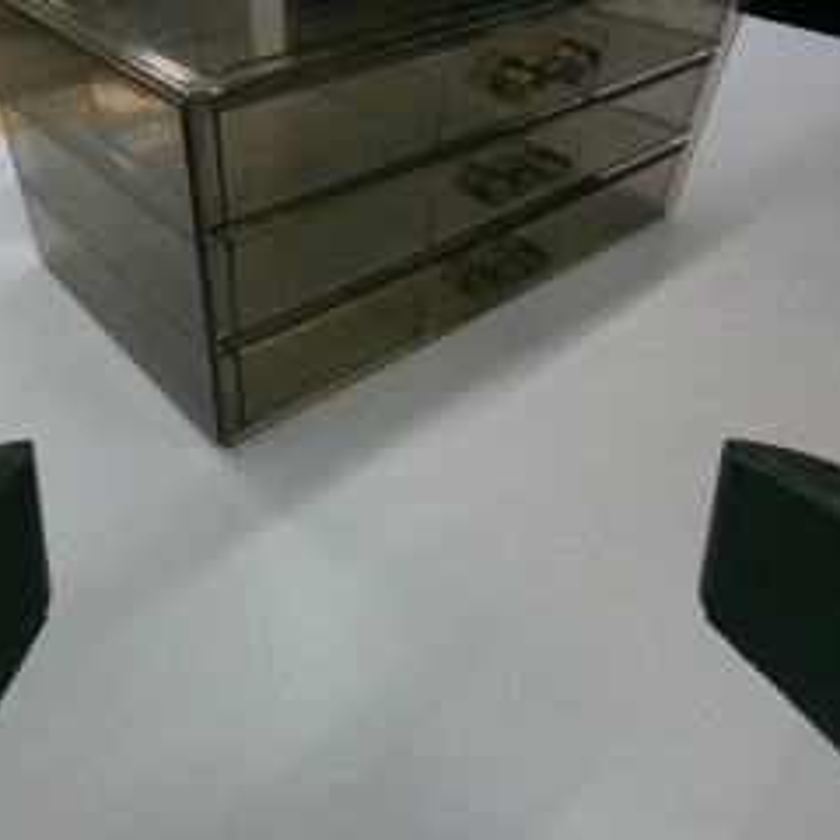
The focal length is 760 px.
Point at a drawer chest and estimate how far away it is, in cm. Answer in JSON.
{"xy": [316, 169], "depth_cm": 19.2}
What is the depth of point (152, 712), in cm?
17.1
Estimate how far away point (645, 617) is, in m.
0.190
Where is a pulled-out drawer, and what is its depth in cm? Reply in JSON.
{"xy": [292, 358], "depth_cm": 22.5}
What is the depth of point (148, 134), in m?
0.175
